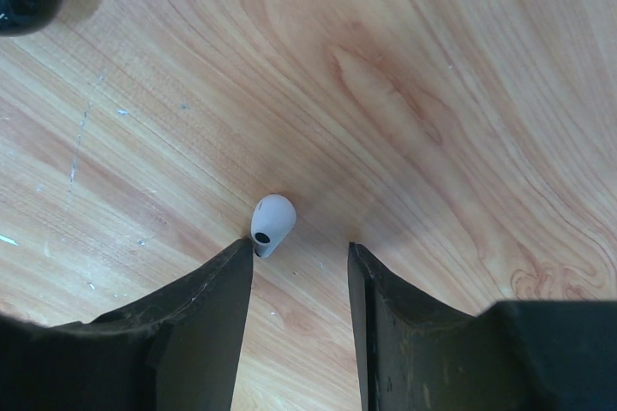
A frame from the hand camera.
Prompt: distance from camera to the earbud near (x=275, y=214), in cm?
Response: 12.8cm

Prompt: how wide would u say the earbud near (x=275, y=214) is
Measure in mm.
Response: 19mm

